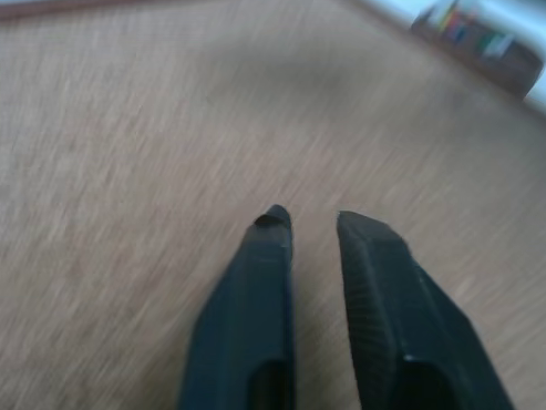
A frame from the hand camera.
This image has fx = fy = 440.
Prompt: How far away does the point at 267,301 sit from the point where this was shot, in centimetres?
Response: 6.6 cm

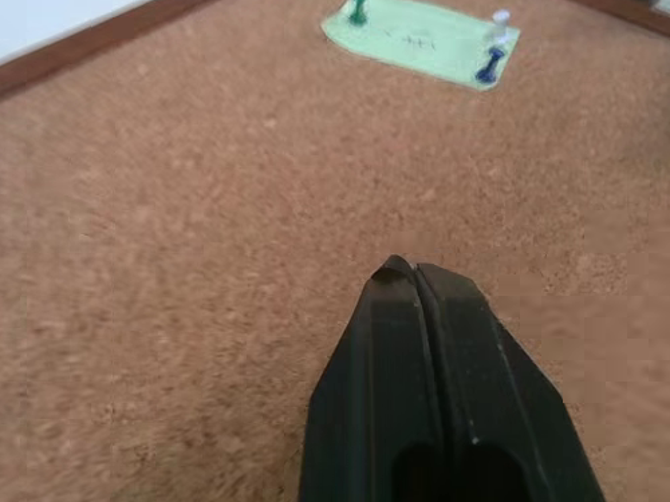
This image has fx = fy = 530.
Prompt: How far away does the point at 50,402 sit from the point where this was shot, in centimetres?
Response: 12.4 cm

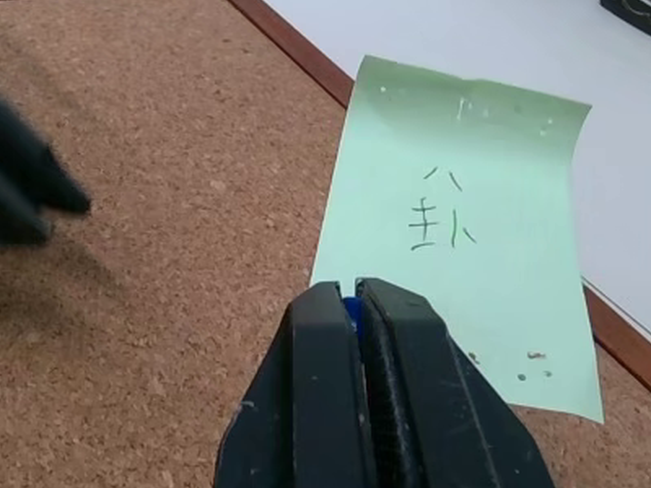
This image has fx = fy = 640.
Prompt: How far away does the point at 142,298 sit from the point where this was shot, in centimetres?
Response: 18.6 cm

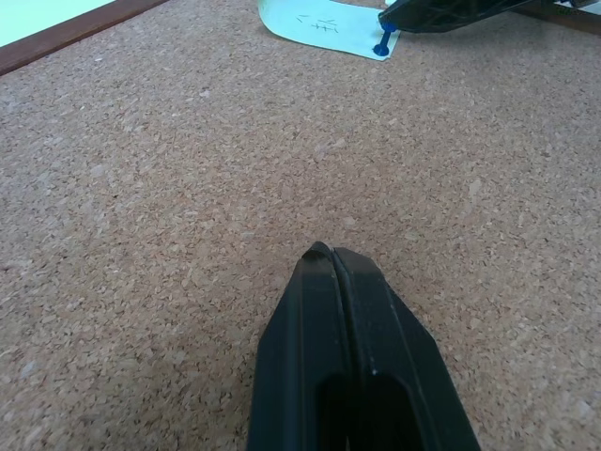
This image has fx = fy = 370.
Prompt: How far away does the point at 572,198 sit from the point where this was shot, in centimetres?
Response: 12.5 cm

